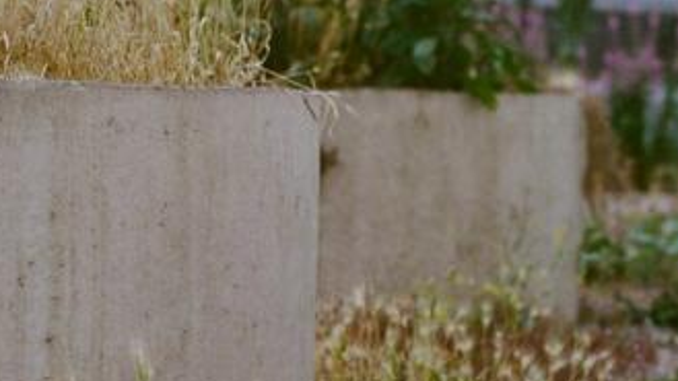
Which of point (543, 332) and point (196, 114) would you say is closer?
point (196, 114)

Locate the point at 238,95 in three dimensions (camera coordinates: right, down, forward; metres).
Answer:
(-0.20, -0.19, 2.90)

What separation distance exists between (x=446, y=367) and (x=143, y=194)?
5.75ft

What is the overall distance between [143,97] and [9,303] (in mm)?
469

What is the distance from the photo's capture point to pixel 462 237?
17.9ft

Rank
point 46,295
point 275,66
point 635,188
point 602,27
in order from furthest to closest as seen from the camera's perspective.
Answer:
point 602,27
point 635,188
point 275,66
point 46,295

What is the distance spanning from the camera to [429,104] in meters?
5.33

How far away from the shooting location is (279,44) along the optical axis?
514cm

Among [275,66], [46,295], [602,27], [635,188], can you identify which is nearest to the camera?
[46,295]

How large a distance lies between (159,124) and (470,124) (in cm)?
283

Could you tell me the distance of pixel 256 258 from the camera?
2952 mm

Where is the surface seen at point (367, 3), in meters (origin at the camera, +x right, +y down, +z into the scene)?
(0.11, -0.73, 5.58)

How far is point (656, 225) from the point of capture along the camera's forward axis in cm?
840

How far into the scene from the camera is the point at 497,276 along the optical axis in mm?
5541

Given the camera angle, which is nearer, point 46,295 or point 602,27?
point 46,295

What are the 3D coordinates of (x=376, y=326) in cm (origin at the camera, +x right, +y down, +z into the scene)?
(11, 40, 421)

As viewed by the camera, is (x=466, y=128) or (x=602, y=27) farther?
(x=602, y=27)

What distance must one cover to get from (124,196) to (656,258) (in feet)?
17.0

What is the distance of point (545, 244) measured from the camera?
18.9 feet

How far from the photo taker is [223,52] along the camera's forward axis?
3.35 metres

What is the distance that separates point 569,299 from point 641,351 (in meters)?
0.47

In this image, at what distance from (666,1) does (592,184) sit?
70.6 ft

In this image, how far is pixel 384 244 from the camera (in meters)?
5.25
